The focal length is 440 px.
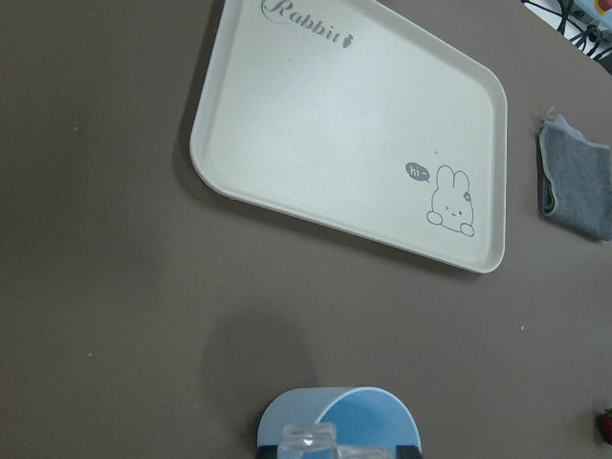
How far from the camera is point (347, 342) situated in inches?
13.30

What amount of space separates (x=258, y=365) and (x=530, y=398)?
28.2 cm

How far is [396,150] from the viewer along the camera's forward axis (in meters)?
0.397

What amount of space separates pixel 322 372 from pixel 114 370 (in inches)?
5.55

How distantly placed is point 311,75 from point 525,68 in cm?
30.5

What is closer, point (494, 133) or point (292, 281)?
point (292, 281)

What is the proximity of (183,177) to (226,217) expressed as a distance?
0.129 ft

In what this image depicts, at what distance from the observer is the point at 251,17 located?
0.350 m

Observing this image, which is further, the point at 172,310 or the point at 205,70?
the point at 205,70

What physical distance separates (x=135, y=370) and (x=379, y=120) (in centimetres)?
27.9

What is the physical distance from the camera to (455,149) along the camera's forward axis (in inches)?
17.15

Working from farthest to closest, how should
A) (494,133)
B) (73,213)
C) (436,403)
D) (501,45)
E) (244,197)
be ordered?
(501,45), (494,133), (436,403), (244,197), (73,213)

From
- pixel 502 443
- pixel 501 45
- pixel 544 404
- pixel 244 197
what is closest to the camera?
pixel 244 197

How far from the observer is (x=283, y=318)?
316mm

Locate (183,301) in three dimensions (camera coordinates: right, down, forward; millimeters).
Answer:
(-79, 45, 285)

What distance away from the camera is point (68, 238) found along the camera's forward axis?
0.261 meters

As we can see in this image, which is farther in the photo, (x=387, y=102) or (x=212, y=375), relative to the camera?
(x=387, y=102)

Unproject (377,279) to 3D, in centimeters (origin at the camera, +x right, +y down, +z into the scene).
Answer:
(5.8, 3.9, 36.2)

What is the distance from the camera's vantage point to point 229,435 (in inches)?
11.15

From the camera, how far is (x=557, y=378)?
17.58 inches

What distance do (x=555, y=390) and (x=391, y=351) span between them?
0.683 ft

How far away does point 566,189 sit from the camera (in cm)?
49.9

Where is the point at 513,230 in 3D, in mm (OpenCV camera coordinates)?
(212, -1, 457)
